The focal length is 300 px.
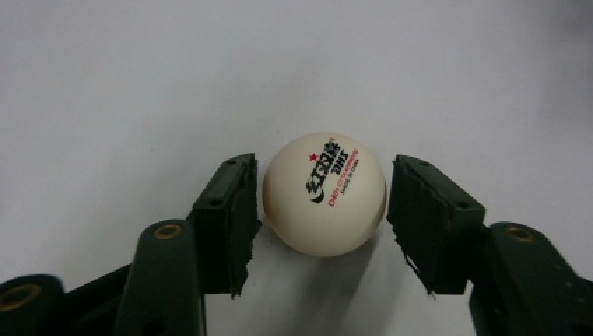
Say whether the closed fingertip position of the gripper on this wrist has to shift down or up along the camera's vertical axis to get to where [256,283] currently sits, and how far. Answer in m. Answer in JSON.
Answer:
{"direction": "down", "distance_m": 0.034}

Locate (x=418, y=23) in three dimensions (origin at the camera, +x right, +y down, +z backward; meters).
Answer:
(0.061, -0.073, -0.152)

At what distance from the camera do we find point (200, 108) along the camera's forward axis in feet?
0.431

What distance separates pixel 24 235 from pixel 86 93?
62mm

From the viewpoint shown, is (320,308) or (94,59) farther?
(94,59)

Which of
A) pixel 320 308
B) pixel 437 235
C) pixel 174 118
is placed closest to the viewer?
pixel 437 235

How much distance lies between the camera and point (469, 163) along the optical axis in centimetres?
12.8

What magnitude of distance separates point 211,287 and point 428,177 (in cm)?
6.2

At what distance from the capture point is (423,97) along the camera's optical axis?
0.452 feet

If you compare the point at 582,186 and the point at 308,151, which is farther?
the point at 582,186

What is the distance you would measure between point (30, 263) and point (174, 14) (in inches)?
4.79

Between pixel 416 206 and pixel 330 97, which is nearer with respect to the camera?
pixel 416 206

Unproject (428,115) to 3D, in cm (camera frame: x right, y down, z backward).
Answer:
(5.9, -2.3, -13.5)

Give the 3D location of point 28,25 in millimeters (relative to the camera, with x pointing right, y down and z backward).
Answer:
(-126, -67, -142)

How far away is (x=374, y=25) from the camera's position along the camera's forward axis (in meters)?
0.150

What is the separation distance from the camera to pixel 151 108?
130 millimetres

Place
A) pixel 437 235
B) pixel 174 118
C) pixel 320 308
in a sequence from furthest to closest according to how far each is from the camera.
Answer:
pixel 174 118, pixel 320 308, pixel 437 235

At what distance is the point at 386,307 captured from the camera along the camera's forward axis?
10.9cm

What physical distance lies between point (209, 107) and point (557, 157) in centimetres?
15.3

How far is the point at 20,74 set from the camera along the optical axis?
0.133m

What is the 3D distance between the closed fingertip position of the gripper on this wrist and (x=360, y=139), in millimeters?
31

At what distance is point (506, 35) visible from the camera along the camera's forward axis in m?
0.151

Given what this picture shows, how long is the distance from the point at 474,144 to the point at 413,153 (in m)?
0.028

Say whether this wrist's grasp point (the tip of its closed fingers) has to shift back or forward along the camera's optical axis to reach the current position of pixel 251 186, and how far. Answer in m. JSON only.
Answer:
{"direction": "back", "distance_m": 0.023}

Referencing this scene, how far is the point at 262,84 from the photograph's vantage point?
0.448 ft

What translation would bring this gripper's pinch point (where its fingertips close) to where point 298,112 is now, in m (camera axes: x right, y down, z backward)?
(-0.009, -0.032, -0.019)

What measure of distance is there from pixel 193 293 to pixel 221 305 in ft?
0.214
